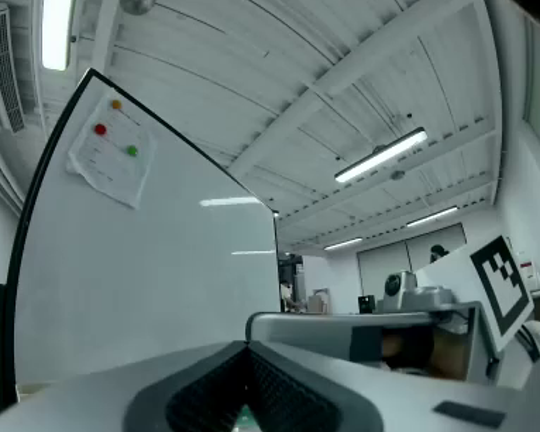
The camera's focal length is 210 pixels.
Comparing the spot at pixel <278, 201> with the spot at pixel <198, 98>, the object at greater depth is the spot at pixel <278, 201>.
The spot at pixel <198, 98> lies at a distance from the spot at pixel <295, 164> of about 141 cm.
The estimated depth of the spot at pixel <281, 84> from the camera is 178 cm.
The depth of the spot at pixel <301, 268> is 505 cm.
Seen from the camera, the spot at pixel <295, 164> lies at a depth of 273 cm.
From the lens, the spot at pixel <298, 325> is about 11 cm away.
